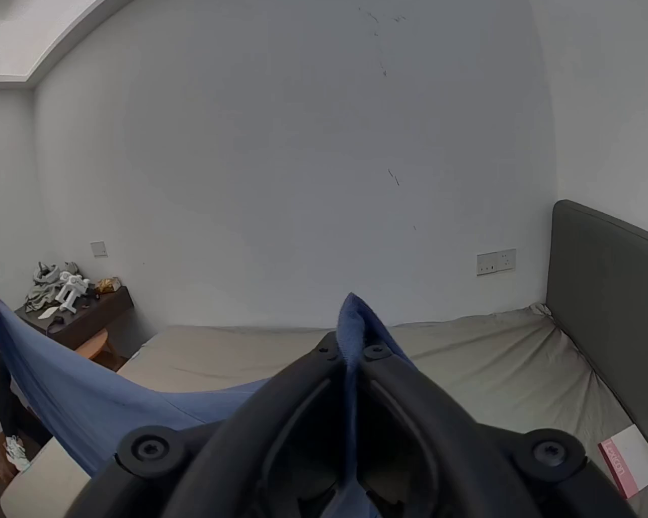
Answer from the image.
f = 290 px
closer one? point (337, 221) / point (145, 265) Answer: point (337, 221)
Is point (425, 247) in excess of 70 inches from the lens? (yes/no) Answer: no
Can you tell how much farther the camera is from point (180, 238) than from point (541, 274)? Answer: 11.4 inches
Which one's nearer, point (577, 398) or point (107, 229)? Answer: point (577, 398)
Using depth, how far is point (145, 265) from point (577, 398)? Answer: 78.0 inches
